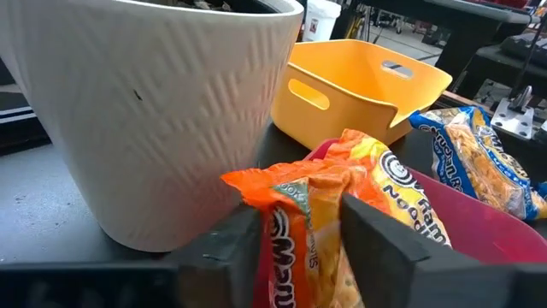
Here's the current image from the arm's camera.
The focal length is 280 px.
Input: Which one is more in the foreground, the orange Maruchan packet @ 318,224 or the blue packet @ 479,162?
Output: The orange Maruchan packet.
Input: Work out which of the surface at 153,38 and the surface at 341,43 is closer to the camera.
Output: The surface at 153,38.
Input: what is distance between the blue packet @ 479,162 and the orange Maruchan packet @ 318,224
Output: 199 millimeters.
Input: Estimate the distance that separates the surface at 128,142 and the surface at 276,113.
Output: 204 millimeters.
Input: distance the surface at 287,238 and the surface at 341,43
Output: 342 millimeters.
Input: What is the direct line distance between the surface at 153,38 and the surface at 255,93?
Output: 46 millimeters.
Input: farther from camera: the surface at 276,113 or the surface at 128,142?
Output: The surface at 276,113.
